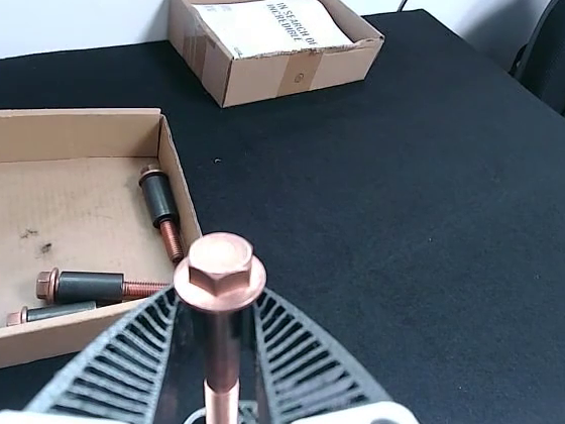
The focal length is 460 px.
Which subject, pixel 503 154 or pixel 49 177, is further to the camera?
pixel 503 154

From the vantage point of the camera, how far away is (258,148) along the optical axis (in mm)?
392

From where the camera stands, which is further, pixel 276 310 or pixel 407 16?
pixel 407 16

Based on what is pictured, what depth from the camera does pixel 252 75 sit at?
16.09 inches

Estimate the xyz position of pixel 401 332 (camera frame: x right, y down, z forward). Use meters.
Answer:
(0.081, 0.083, 0.321)

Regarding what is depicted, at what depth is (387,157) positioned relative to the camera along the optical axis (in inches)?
17.54

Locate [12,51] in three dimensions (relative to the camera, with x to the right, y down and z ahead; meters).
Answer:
(-0.229, -0.136, 0.380)

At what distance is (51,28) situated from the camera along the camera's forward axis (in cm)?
38.9

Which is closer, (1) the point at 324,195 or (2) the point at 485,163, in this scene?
(1) the point at 324,195

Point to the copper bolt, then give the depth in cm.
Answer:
[220, 275], 10.8 cm

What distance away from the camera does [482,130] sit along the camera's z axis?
1.757ft

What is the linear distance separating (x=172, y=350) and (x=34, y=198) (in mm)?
240

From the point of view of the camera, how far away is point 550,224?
0.463 meters

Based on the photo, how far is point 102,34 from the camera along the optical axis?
419 millimetres

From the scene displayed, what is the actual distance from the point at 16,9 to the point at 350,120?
1.018 feet

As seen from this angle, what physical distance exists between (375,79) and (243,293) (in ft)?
1.547

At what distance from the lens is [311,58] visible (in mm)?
440

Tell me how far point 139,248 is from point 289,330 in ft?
0.698
